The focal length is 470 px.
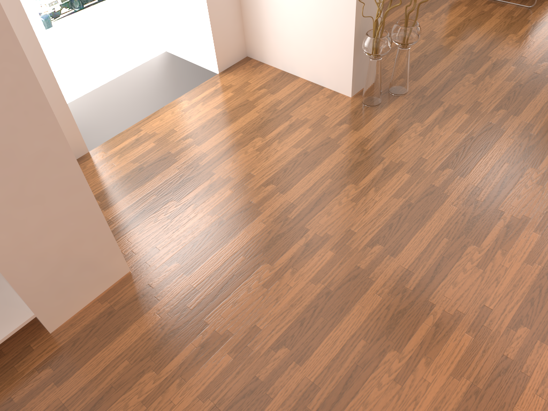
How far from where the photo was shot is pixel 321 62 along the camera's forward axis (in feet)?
12.0

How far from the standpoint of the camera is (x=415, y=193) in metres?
2.90

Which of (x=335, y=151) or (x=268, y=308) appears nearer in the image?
(x=268, y=308)

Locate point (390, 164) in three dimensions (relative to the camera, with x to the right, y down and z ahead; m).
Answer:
(0.76, -0.27, 3.10)

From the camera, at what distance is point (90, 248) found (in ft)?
7.70

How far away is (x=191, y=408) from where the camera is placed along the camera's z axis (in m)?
2.09

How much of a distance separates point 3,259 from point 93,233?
419 millimetres

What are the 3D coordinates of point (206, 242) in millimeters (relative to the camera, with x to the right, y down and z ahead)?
(-392, 215, 2747)

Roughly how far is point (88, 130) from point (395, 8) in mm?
3142

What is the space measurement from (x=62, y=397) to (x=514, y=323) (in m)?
2.13

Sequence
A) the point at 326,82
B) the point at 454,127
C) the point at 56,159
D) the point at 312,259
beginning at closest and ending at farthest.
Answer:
the point at 56,159 → the point at 312,259 → the point at 454,127 → the point at 326,82

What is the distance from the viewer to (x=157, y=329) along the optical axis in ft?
7.78

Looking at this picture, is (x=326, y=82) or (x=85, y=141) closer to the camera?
(x=326, y=82)

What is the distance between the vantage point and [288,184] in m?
3.03

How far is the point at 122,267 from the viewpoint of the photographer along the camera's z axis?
258 centimetres

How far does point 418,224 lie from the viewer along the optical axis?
2727 mm

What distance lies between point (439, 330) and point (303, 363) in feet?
2.20

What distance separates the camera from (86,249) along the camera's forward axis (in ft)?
7.65

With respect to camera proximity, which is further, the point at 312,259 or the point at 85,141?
the point at 85,141

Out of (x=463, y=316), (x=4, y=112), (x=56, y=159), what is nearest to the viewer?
(x=4, y=112)

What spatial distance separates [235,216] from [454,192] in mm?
1332

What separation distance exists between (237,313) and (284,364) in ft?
1.19

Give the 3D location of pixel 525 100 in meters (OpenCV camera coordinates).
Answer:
(1.84, -0.76, 3.47)
